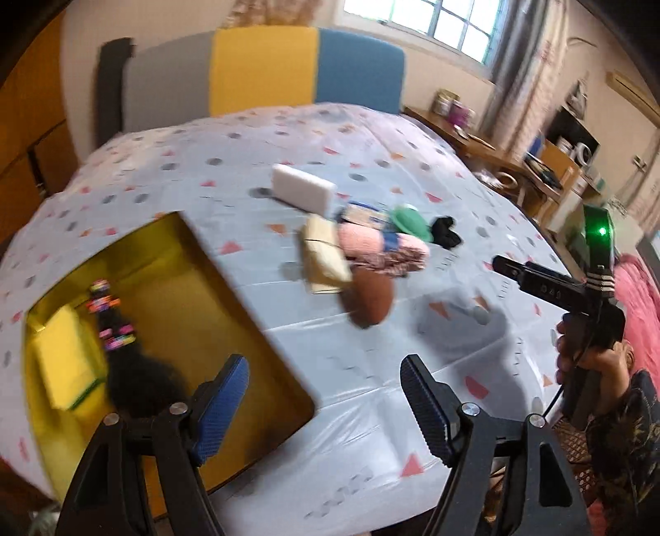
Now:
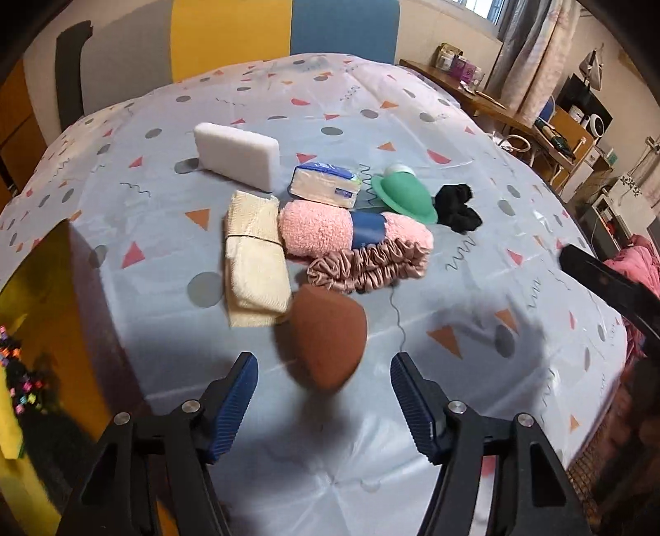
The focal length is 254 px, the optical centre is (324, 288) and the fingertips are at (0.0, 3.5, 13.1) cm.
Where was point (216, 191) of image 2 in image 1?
[286, 213]
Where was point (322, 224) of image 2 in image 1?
[364, 237]
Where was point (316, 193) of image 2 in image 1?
[359, 219]
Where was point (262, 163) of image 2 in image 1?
[322, 198]
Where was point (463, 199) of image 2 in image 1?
[448, 226]
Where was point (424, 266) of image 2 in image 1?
[424, 263]
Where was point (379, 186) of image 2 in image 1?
[395, 217]
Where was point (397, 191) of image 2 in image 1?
[406, 220]
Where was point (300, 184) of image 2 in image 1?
[350, 213]
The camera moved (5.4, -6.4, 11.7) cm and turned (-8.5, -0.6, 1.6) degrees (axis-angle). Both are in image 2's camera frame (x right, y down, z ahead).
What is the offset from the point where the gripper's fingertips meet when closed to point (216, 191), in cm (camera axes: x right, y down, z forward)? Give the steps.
Match in image 1: (286, 213)
Lens distortion: too large to triangulate
Depth ≈ 22.9 cm
Right of the camera ≈ -11.0 cm
Down from the camera ≈ -9.9 cm
Offset = (right, down, depth) − fingertips = (-11.0, -9.9, 22.9) − (0.0, 3.5, 13.1) = (-11.0, -13.4, 9.8) cm
Would closing now pinch that exact spot? no
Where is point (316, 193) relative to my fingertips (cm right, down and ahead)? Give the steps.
Match in image 1: (359, 219)
Lens distortion: too large to triangulate
Depth ≈ 19.1 cm
Right of the camera ≈ -0.6 cm
Down from the camera ≈ -7.5 cm
Offset = (right, down, depth) − fingertips = (-0.6, -7.5, 19.1) − (0.0, 3.5, 13.1) = (-0.6, -11.0, 6.0) cm
Would closing now pinch that exact spot? no
